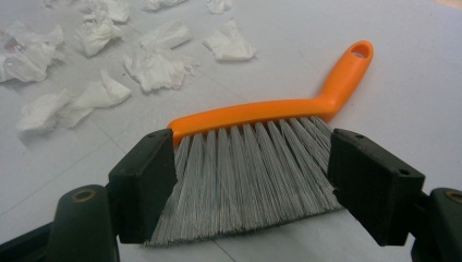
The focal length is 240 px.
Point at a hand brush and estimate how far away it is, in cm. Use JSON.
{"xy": [252, 186], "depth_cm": 11.8}
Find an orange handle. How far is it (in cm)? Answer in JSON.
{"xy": [323, 106], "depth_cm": 16.8}
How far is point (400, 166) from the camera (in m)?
0.068
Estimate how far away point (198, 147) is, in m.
0.141
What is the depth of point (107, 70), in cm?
20.3
